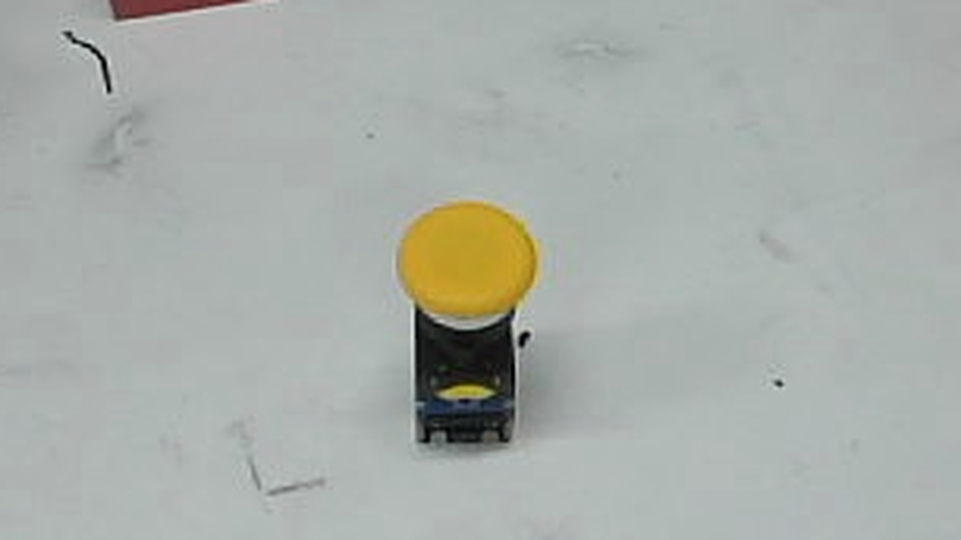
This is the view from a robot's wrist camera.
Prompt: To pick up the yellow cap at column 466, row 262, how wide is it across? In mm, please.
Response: I'd say 36 millimetres.

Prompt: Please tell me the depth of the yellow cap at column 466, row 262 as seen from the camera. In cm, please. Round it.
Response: Depth: 41 centimetres.

